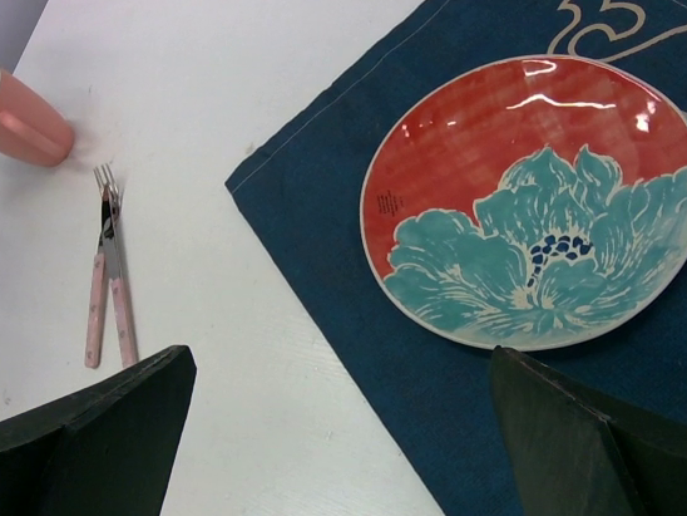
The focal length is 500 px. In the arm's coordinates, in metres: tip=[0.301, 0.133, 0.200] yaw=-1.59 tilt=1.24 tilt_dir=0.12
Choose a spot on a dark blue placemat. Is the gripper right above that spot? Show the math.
Dark blue placemat: pixel (672, 362)
Where the gripper would land: (457, 415)
Error right in the picture ~ 0.126 m
Error up in the picture ~ 0.025 m
Picture right, in the arm's axes = (cos(yaw), sin(yaw)) = (cos(-1.59), sin(-1.59)) = (-0.019, -1.000)
Picture up, in the arm's axes = (-sin(yaw), cos(yaw)) = (1.000, -0.019)
Move = error right * picture right + error up * picture up = 0.126 * (-0.019, -1.000) + 0.025 * (1.000, -0.019) = (0.023, -0.126) m
New position = tip + move = (0.301, 0.133) + (0.023, -0.126) = (0.324, 0.007) m
Length of the move = sqrt(0.023**2 + (-0.126)**2) = 0.128 m
Lined up (within 0.02 m)? 0.128 >= 0.02, so no
